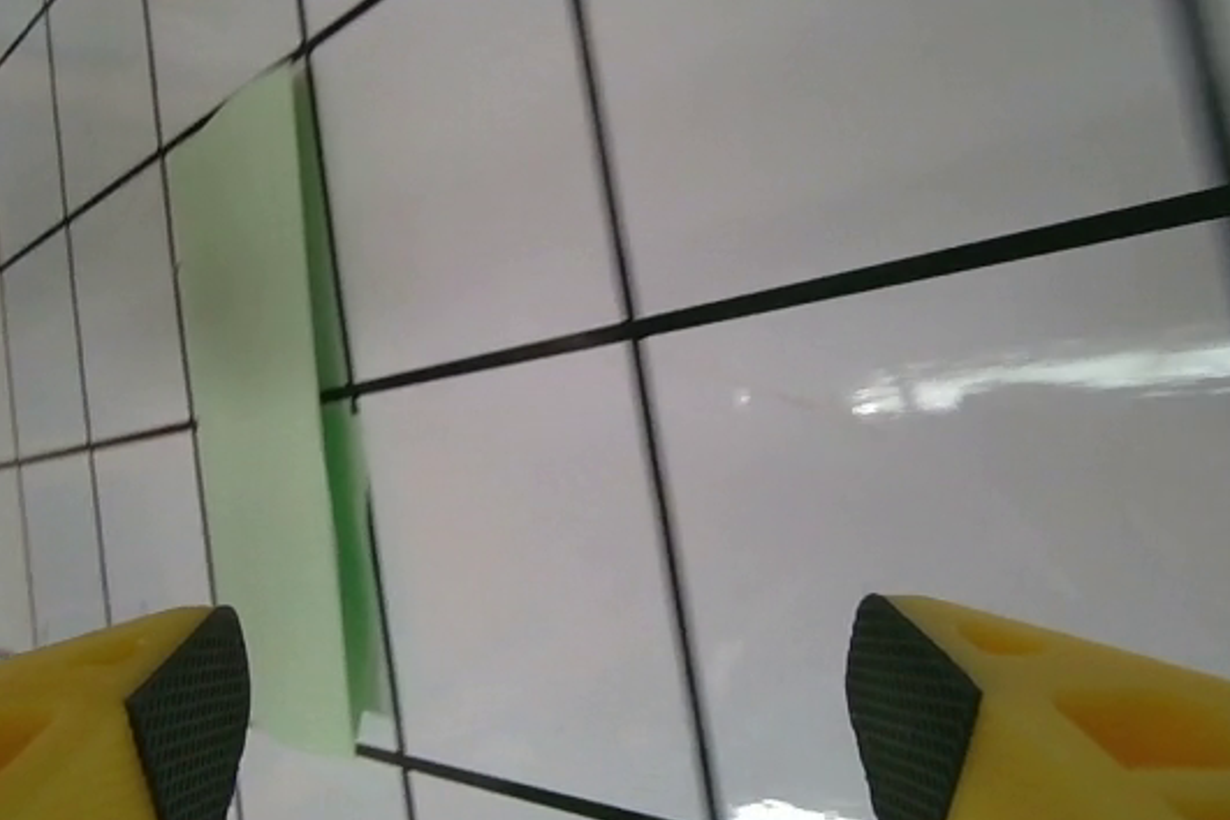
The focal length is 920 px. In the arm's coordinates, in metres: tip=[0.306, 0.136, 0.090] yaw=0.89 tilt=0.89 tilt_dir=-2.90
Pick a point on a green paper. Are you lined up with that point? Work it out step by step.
Green paper: at (262, 327)
Going straight down, the gripper lands at: (888, 526)
Offset right in the image ≈ -0.195 m
Offset up in the image ≈ 0.038 m
Image right, in the arm's axes = (cos(yaw), sin(yaw)) = (cos(0.89), sin(0.89)) = (0.629, 0.777)
Image up, in the arm's axes = (-sin(yaw), cos(yaw)) = (-0.777, 0.629)
Move = offset right · image right + offset up · image up = -0.195 · (0.629, 0.777) + 0.038 · (-0.777, 0.629) = (-0.152, -0.128) m
New position = tip + move = (0.306, 0.136) + (-0.152, -0.128) = (0.154, 0.008) m
Distance to move = √((-0.152)² + (-0.128)²) = 0.199 m
Lined up (within 0.02 m)? 0.199 ≥ 0.02, so no
